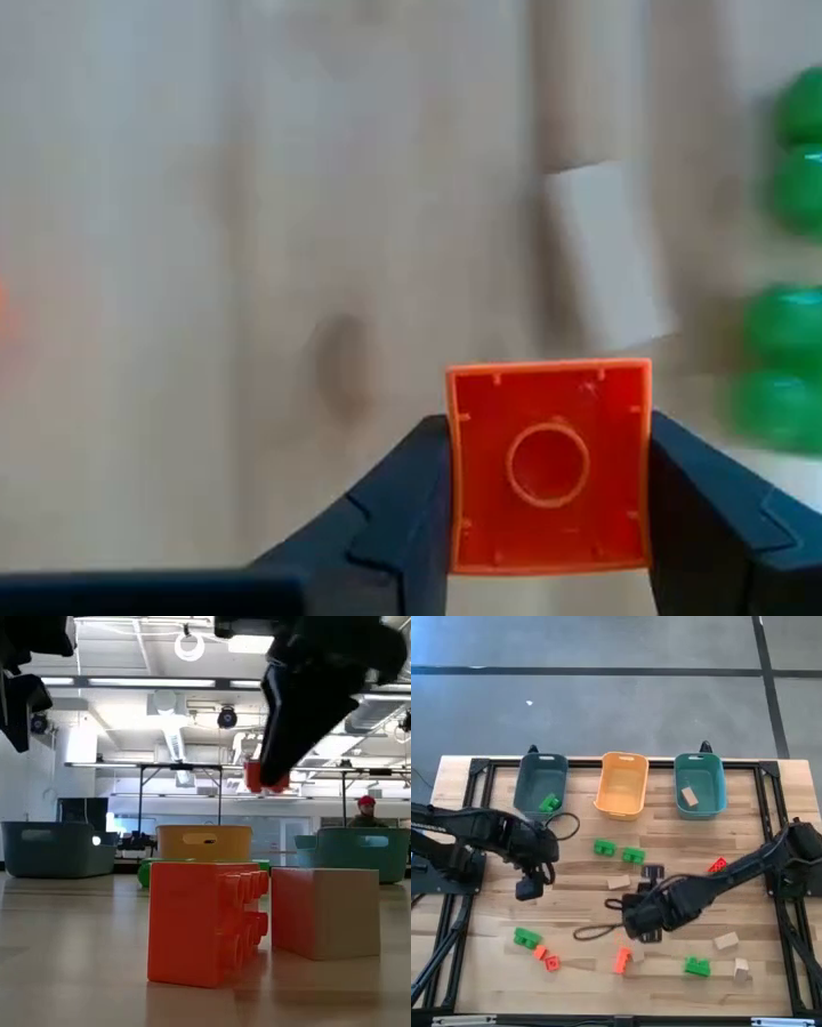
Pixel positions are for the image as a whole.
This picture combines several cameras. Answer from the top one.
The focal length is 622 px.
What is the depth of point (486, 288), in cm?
20.7
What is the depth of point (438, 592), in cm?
8.7
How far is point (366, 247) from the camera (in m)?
0.194
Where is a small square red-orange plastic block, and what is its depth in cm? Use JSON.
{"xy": [549, 462], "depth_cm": 9.2}
